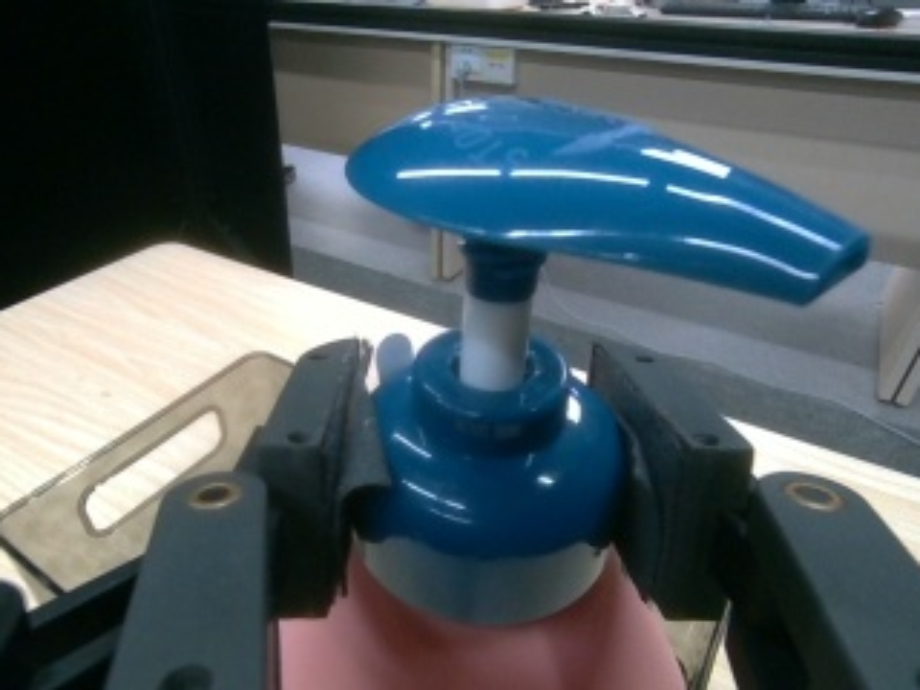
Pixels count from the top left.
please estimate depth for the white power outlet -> 1564 millimetres
